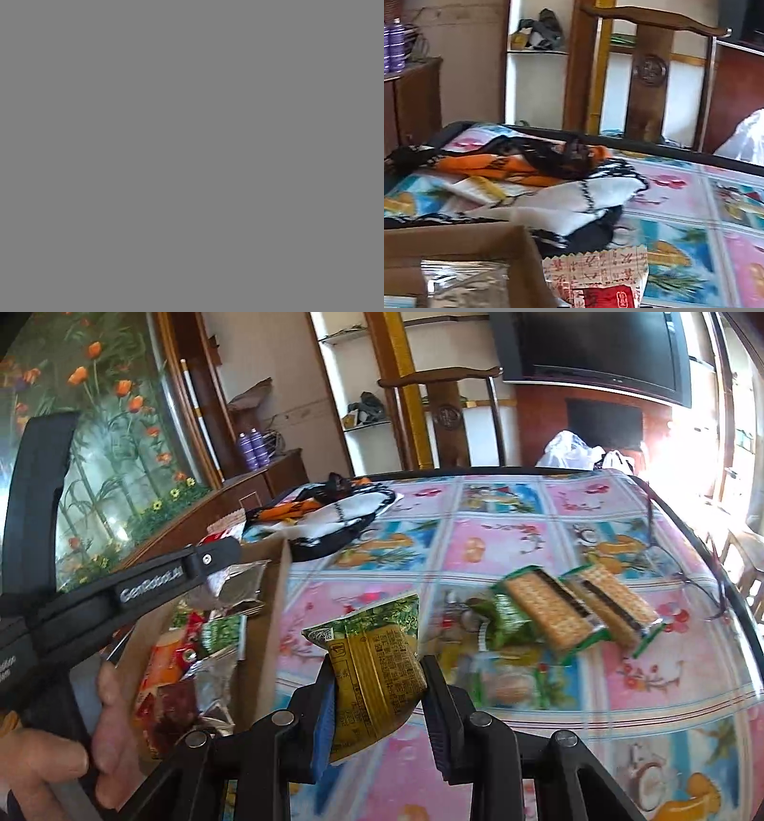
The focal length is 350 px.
I need the depth offset of the spot at (498, 43) relative to the silver foil pouch at (467, 307), please. Report lengths in centimeters.
Answer: 132.1
Work out how far the spot at (593, 257) is from the camera's viewpoint. Report lengths in centimeters.
Answer: 12.5
Depth estimate for the spot at (464, 262), please. Report lengths in centimeters.
Answer: 27.8
